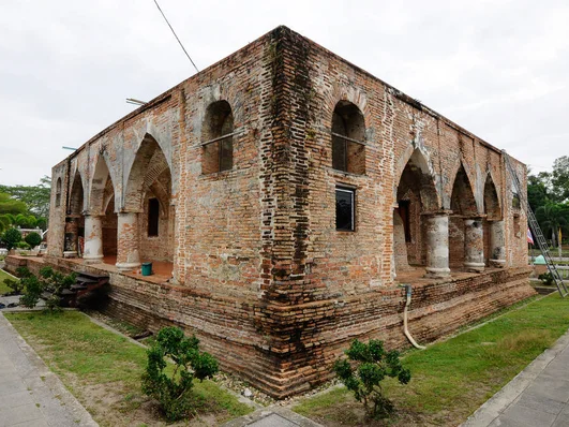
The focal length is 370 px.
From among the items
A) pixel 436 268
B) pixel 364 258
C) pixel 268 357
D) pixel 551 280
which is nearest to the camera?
pixel 268 357

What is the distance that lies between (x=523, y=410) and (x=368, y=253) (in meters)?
3.31

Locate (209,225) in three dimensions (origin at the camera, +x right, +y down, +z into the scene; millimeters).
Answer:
(-1412, 230, 7037)

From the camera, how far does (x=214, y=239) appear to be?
689cm

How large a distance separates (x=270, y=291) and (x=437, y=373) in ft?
10.4

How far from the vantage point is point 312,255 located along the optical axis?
609 centimetres

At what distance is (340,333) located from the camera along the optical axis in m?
6.28

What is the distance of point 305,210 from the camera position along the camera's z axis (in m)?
6.01

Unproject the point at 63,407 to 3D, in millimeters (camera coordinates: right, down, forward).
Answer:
(-2735, 2395, 4625)

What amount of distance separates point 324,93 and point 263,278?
3369 millimetres

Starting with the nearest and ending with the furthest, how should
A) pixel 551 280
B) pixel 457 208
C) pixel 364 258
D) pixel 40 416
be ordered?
pixel 40 416, pixel 364 258, pixel 457 208, pixel 551 280

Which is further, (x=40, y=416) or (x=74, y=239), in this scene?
(x=74, y=239)

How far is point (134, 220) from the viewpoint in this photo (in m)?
10.8

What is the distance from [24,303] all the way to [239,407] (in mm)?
8468

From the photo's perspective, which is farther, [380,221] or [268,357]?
[380,221]

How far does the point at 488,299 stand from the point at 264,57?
990 cm

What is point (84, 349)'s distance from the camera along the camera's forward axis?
720 cm

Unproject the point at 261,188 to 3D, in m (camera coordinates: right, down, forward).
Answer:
(-0.36, -0.41, 6.05)

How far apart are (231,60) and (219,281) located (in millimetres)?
4044

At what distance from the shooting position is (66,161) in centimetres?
1574

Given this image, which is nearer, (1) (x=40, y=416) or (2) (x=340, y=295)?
(1) (x=40, y=416)

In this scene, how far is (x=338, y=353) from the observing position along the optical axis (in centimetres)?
624

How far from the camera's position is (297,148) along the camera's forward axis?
19.7 feet
